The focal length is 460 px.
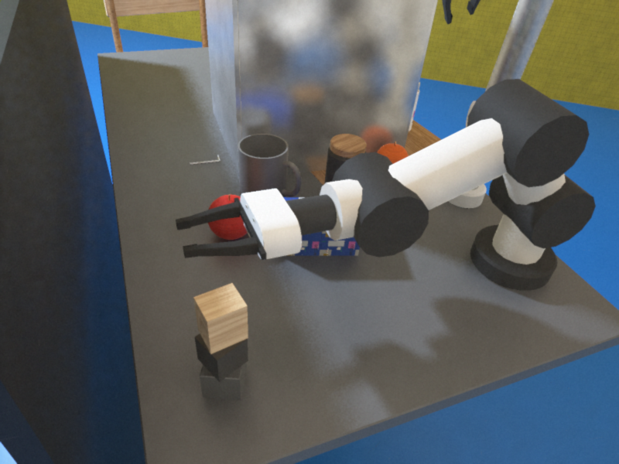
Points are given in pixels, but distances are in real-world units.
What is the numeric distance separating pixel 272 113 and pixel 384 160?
30.0cm

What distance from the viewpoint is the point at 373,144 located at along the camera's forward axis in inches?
38.04

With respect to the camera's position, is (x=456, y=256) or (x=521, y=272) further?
(x=456, y=256)

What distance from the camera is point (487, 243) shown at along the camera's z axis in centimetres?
76.0

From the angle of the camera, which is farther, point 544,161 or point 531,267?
point 531,267

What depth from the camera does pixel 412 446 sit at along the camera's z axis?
4.155 ft

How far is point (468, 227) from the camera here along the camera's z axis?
33.40 inches

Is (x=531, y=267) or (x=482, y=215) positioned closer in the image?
(x=531, y=267)

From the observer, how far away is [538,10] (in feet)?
2.135

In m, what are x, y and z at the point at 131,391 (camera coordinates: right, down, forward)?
(-0.371, 0.334, 0.964)

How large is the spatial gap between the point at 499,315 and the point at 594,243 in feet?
5.385

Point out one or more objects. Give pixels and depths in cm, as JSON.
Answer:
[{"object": "mug", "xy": [265, 168], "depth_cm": 79.4}, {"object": "block", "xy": [221, 317], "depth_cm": 47.3}]

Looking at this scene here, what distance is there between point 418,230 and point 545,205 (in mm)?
185

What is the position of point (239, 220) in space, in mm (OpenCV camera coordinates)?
(-112, -18, 737)

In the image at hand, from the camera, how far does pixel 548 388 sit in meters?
1.436

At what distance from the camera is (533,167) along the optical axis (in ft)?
1.856

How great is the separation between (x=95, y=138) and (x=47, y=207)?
933 mm

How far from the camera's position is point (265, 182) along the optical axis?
0.814 meters
